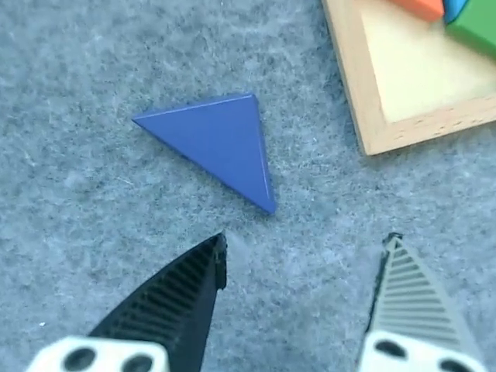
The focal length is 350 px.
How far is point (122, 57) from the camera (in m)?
0.130
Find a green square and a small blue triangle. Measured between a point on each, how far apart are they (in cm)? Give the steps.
Green square: pixel (474, 27), depth ≈ 11.0 cm
Small blue triangle: pixel (215, 132), depth ≈ 12.5 cm
Gap across the image ≈ 8.9 cm
Depth gap = 12.5 − 11.0 = 1.5 cm
Total distance = √(gap across the image² + depth gap²) = √(8.9² + 1.5²) = 9.0 cm
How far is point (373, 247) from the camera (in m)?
0.139
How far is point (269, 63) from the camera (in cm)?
12.7
